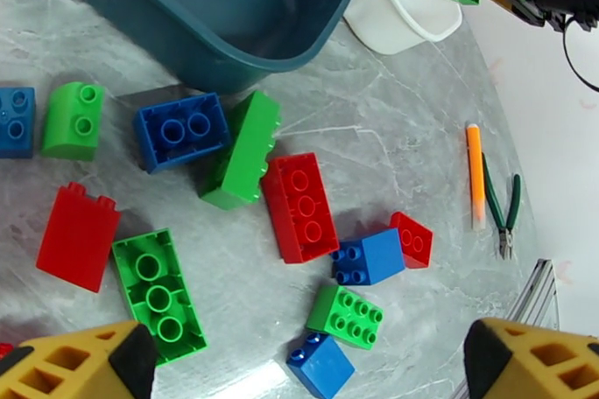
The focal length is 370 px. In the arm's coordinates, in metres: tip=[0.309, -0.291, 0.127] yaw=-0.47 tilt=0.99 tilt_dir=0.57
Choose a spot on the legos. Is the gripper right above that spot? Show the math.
Legos: pixel (301, 205)
Going straight down, the gripper lands at: (192, 313)
Offset right in the picture ~ 0.071 m
Offset up in the picture ~ 0.066 m
Picture right, in the arm's axes = (cos(yaw), sin(yaw)) = (cos(-0.47), sin(-0.47)) = (0.892, -0.453)
Picture up, in the arm's axes = (-sin(yaw), cos(yaw)) = (0.453, 0.892)
Move = offset right * picture right + offset up * picture up = 0.071 * (0.892, -0.453) + 0.066 * (0.453, 0.892) = (0.093, 0.027) m
Goal = tip + move = (0.309, -0.291) + (0.093, 0.027) = (0.402, -0.264) m
Length of the move = sqrt(0.093**2 + 0.027**2) = 0.097 m
Lined up (within 0.02 m)? 0.097 >= 0.02, so no
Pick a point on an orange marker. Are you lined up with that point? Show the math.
Orange marker: pixel (475, 174)
Going straight down, the gripper lands at: (192, 313)
Offset right in the picture ~ 0.327 m
Offset up in the picture ~ 0.135 m
Picture right, in the arm's axes = (cos(yaw), sin(yaw)) = (cos(-0.47), sin(-0.47)) = (0.892, -0.453)
Picture up, in the arm's axes = (-sin(yaw), cos(yaw)) = (0.453, 0.892)
Move = offset right * picture right + offset up * picture up = 0.327 * (0.892, -0.453) + 0.135 * (0.453, 0.892) = (0.353, -0.028) m
Goal = tip + move = (0.309, -0.291) + (0.353, -0.028) = (0.662, -0.319) m
Length of the move = sqrt(0.353**2 + (-0.028)**2) = 0.354 m
Lined up (within 0.02 m)? 0.354 >= 0.02, so no
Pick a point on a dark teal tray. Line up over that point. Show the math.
Dark teal tray: pixel (191, 65)
Going straight down, the gripper lands at: (192, 313)
Offset right in the picture ~ -0.016 m
Offset up in the picture ~ 0.126 m
Picture right, in the arm's axes = (cos(yaw), sin(yaw)) = (cos(-0.47), sin(-0.47)) = (0.892, -0.453)
Picture up, in the arm's axes = (-sin(yaw), cos(yaw)) = (0.453, 0.892)
Move = offset right * picture right + offset up * picture up = -0.016 * (0.892, -0.453) + 0.126 * (0.453, 0.892) = (0.043, 0.120) m
Goal = tip + move = (0.309, -0.291) + (0.043, 0.120) = (0.352, -0.171) m
Length of the move = sqrt(0.043**2 + 0.120**2) = 0.127 m
Lined up before moving (within 0.02 m)? 0.127 >= 0.02, so no
